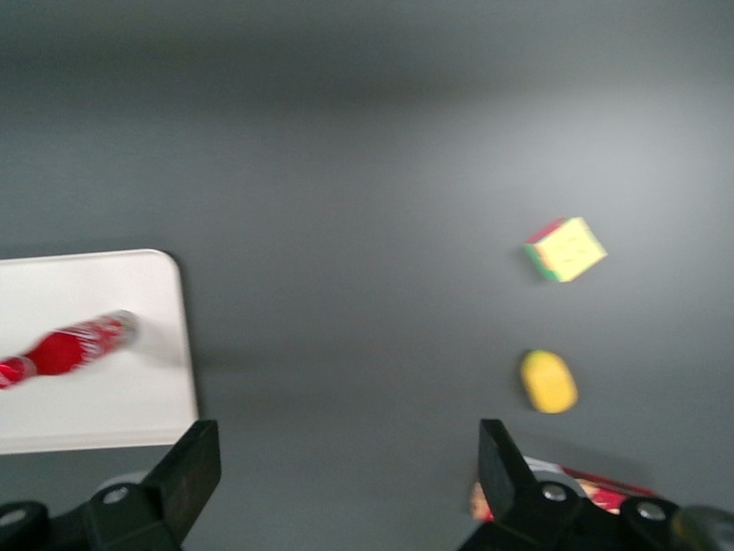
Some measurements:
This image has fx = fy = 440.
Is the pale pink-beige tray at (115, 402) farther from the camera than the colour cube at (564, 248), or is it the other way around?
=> pale pink-beige tray
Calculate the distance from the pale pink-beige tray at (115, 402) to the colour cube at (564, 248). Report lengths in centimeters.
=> 62.2
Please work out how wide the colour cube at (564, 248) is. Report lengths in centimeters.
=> 7.6
